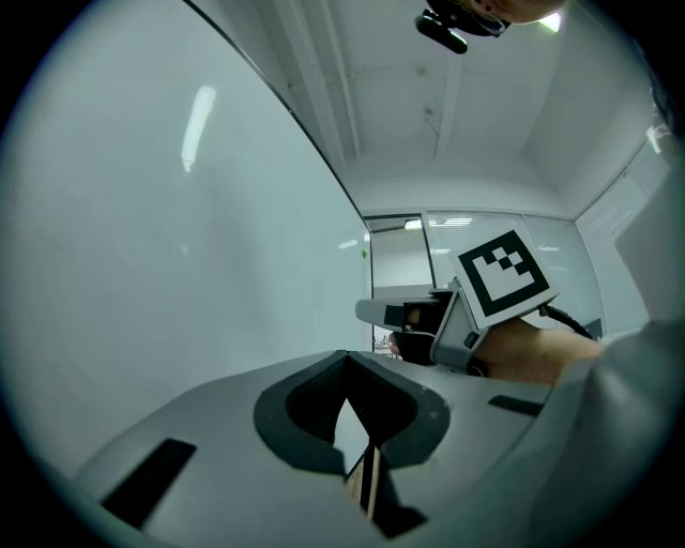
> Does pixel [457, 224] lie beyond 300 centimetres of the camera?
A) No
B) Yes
A) No
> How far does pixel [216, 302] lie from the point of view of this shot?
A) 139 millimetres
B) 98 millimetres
A) 139 millimetres
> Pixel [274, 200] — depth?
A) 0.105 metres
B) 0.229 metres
B) 0.229 metres
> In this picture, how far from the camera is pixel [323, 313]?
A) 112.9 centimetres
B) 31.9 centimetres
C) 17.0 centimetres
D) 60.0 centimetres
B) 31.9 centimetres
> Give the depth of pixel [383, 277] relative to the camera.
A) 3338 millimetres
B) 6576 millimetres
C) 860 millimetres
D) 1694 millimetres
A) 3338 millimetres
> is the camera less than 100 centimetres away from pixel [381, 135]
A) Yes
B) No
B) No
